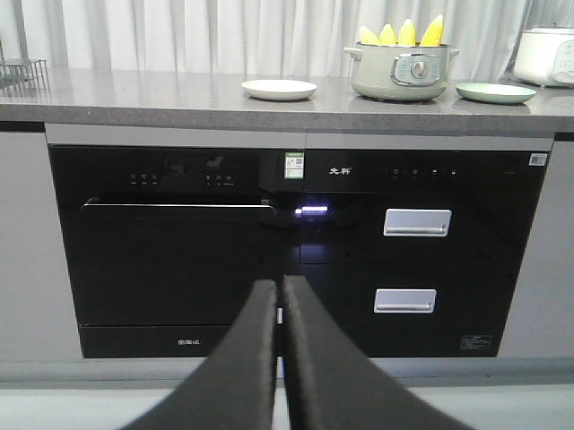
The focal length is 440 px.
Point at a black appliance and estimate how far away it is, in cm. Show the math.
Location: (405, 239)
Edges: (66, 251), (521, 256)
Span in the image = sqrt((521 - 66)**2 + (256 - 251)**2) = 455 px
Actual span ~ 117.2 cm
Distance from the camera = focal length * actual span / span in the image = 440 * 117.2 / 455 = 113.3 cm
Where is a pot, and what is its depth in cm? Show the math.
Location: (387, 72)
Edges: (353, 70), (447, 73)
Span in the image = sqrt((447 - 353)**2 + (73 - 70)**2) = 94 px
Actual span ~ 23.1 cm
Distance from the camera = focal length * actual span / span in the image = 440 * 23.1 / 94 = 108.1 cm
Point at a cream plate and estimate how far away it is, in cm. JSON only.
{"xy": [491, 96], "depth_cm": 112.9}
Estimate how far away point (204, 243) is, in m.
1.127
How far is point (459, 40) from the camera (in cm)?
158.6
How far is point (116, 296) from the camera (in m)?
1.171
